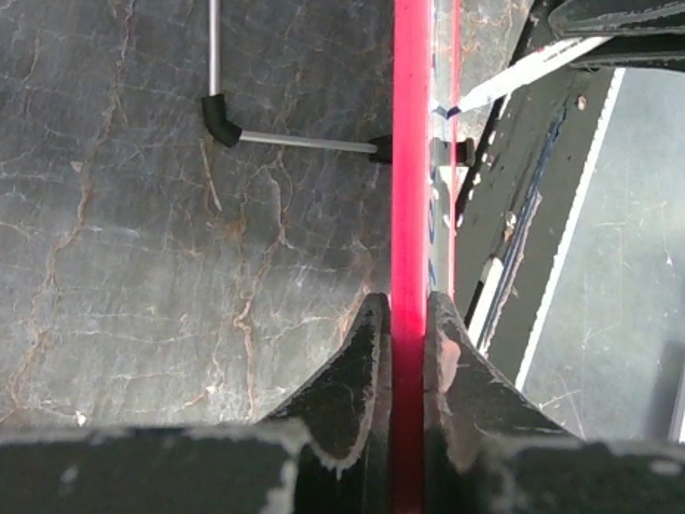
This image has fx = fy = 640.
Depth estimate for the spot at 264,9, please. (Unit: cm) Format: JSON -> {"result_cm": 32.0}
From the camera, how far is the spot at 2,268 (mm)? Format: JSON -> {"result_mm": 261}
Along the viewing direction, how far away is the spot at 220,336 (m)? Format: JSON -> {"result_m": 0.320}
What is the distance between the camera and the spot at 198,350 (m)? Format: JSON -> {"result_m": 0.314}
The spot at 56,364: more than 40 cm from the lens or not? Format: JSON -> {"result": false}
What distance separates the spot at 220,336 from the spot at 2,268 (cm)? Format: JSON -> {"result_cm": 9.9}
